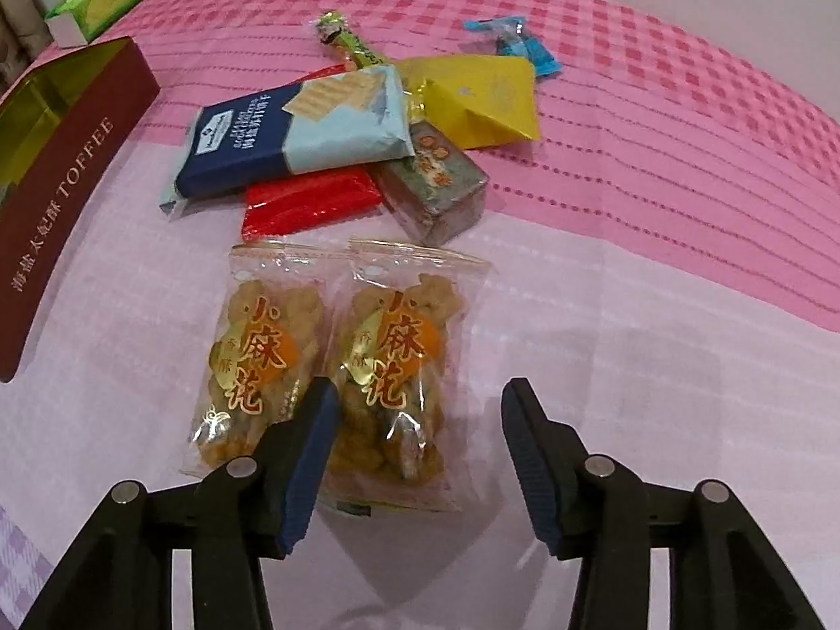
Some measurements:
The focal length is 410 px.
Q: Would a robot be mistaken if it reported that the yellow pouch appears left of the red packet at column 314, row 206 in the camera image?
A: yes
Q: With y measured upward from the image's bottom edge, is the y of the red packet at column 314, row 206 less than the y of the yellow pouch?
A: yes
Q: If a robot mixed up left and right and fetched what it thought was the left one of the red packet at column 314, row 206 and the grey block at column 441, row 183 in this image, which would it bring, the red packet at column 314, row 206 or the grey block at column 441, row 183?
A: the grey block
